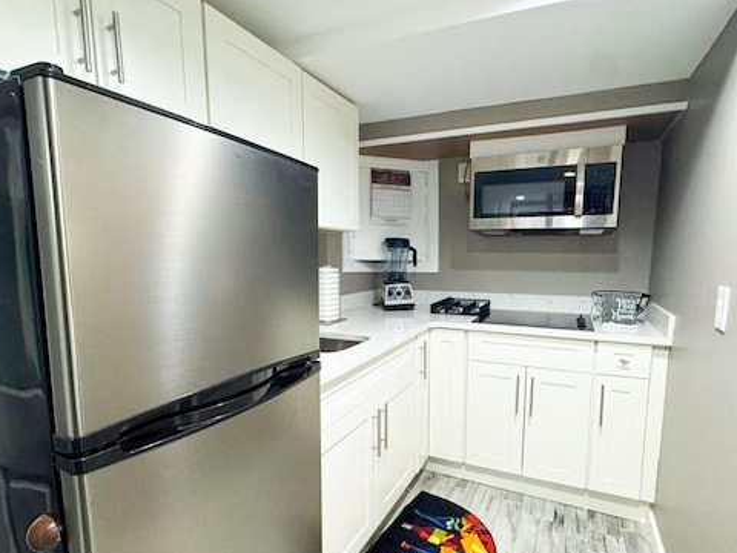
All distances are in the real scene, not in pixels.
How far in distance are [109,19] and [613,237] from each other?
8.38 feet

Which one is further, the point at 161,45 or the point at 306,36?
the point at 306,36

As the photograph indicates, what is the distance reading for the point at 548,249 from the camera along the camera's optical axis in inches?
102

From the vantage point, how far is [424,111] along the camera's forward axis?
93.3 inches

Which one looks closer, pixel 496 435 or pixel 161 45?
pixel 161 45

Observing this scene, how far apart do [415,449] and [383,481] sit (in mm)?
439

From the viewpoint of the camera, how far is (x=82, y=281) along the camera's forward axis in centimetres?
61

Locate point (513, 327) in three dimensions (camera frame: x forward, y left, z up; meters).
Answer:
(2.09, -0.78, -0.28)

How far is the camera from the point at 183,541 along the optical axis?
0.74 metres

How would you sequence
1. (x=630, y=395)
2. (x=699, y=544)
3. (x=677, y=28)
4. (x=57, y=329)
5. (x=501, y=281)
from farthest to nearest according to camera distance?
(x=501, y=281)
(x=630, y=395)
(x=677, y=28)
(x=699, y=544)
(x=57, y=329)

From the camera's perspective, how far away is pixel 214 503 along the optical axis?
31.7 inches

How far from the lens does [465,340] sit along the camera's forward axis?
7.31 ft

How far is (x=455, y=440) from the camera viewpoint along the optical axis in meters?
2.27

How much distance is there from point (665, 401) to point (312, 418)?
1657 mm

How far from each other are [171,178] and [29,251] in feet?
0.75

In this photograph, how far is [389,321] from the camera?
226 cm

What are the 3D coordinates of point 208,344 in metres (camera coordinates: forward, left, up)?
(0.79, 0.30, -0.13)

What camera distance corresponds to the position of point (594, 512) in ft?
6.41

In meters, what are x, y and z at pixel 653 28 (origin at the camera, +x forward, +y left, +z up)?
(1.49, -1.04, 0.89)

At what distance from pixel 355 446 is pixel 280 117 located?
132cm

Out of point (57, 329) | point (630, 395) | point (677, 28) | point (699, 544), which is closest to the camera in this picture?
point (57, 329)

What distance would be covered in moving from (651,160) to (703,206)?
3.64 feet

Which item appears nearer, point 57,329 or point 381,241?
point 57,329
